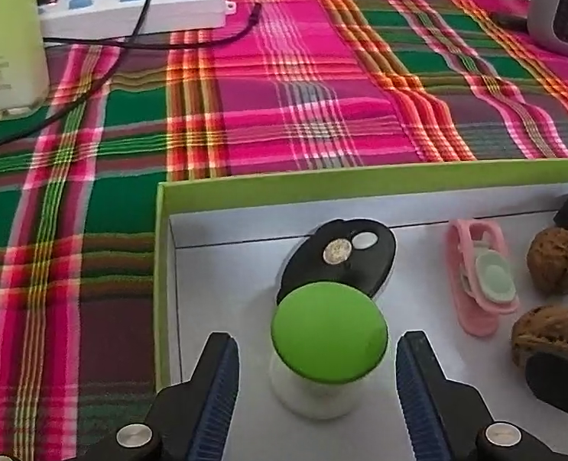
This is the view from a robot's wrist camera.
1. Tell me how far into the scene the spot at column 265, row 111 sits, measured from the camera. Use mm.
250 mm
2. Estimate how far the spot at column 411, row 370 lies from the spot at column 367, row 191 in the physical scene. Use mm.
90 mm
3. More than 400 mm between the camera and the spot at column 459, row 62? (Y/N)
N
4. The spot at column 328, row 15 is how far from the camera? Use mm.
350 mm
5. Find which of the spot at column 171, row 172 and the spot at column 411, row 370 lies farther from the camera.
the spot at column 171, row 172
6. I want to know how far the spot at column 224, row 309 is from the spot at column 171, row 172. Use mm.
79 mm
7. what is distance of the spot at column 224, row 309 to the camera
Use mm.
167 mm
